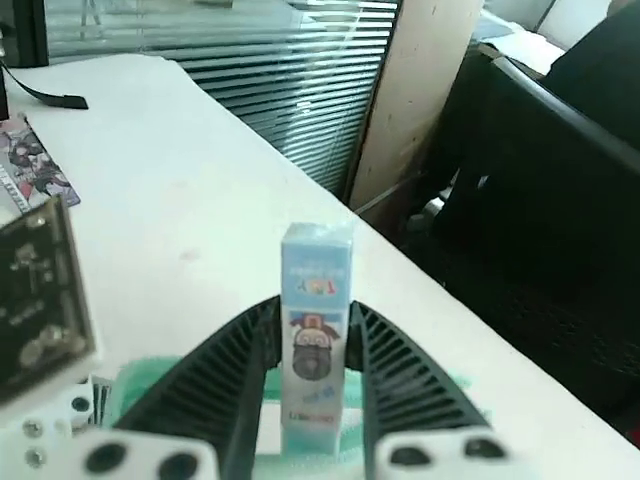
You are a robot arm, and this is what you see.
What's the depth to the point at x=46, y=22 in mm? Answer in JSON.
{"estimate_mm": 586}
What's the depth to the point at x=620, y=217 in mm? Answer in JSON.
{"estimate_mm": 521}
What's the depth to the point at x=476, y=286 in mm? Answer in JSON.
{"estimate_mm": 727}
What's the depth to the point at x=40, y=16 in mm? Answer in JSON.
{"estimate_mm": 564}
